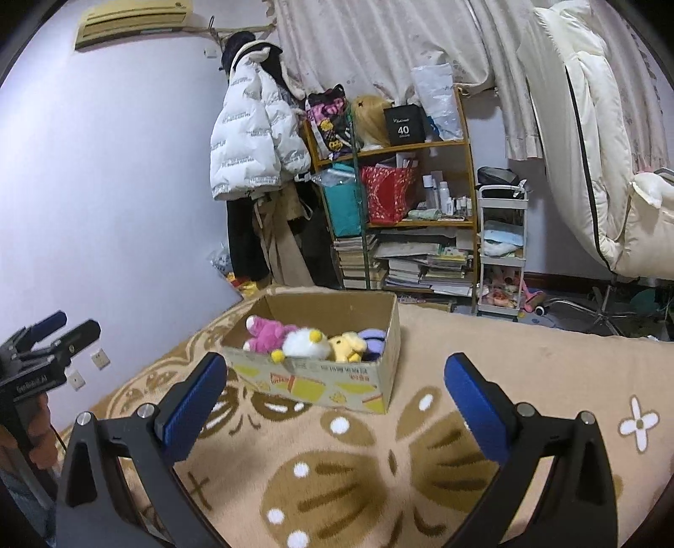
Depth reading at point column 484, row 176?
The distance from the camera to point column 484, row 176 comes out to 789 millimetres.
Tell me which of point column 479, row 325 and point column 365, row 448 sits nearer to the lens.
When point column 479, row 325 and point column 365, row 448 are compared by distance to the camera, the closer is point column 365, row 448.
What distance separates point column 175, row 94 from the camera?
The camera is separated from point column 175, row 94 by 974 millimetres.
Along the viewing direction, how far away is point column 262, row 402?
Point column 262, row 402 appears at a camera distance of 383 millimetres.
